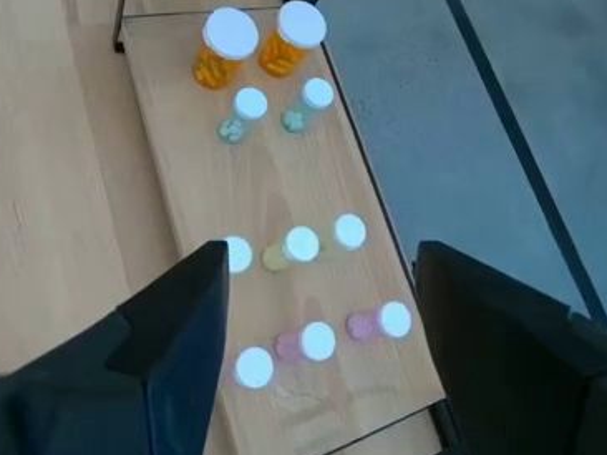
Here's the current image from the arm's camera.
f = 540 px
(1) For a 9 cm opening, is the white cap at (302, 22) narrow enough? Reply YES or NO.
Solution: YES
